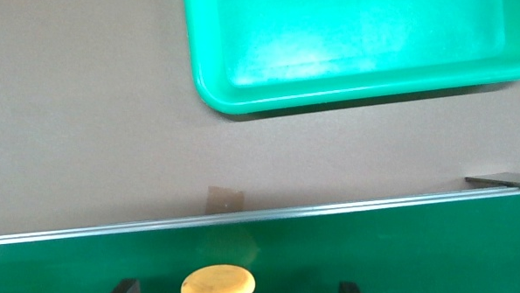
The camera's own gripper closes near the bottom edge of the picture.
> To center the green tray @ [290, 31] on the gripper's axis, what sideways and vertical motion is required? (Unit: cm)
3.2 centimeters right / 15.1 centimeters up
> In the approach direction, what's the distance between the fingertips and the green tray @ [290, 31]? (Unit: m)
~0.114 meters
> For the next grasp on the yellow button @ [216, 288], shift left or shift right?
left
